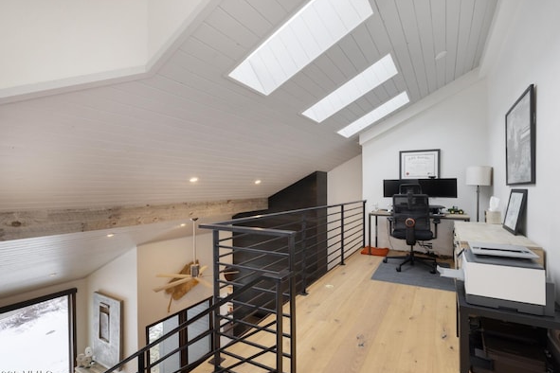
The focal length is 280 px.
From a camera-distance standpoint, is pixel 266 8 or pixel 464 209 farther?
pixel 464 209

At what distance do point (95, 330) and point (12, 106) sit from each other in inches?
220

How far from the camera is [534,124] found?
6.68 feet

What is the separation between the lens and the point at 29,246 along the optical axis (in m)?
3.50

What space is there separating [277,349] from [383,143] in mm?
4266

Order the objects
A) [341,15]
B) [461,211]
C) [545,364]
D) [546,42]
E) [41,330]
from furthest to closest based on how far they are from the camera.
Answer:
[41,330] → [461,211] → [341,15] → [546,42] → [545,364]

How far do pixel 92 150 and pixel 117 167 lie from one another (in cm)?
41

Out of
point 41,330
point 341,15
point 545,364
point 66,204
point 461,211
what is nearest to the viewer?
point 545,364

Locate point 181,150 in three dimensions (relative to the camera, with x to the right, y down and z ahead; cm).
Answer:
(-106, -39, 309)

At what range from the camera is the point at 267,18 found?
196cm

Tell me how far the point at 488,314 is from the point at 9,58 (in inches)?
121

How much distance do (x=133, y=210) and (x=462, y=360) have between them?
12.6 ft

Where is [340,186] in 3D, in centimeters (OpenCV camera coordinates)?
(147, -1, 675)

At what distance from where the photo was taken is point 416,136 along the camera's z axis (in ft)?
15.1

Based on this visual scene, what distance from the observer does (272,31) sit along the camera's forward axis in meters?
2.07

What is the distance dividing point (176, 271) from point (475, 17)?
243 inches

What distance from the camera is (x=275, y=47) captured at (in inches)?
105

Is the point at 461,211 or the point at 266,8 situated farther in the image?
the point at 461,211

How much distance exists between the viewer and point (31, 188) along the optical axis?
259 centimetres

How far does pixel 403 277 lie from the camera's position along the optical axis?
11.0ft

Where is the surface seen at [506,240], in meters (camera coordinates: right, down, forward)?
(1.77, 0.43, 2.14)

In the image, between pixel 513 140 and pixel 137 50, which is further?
pixel 513 140

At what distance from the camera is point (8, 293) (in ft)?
15.8
